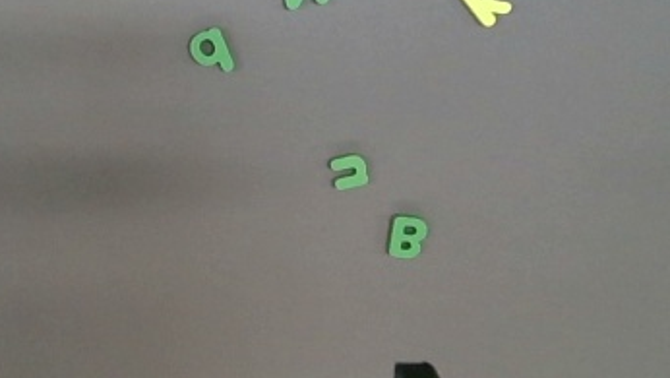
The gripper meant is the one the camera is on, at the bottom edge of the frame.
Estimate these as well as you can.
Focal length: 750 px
Input: What's the remaining forward stroke to the green P-like letter at (210, 49)? Answer in a sentence.
Output: That'd be 0.371 m.
Input: Sideways adjustment for the green P-like letter at (210, 49)? Tell me briefly.
Output: 0.004 m to the right, roughly.
Input: In the image seen by the wrist camera, must the arm shift upward or downward to aim at the green P-like letter at (210, 49)? Tell me briefly.
Output: Up, in the camera frame.
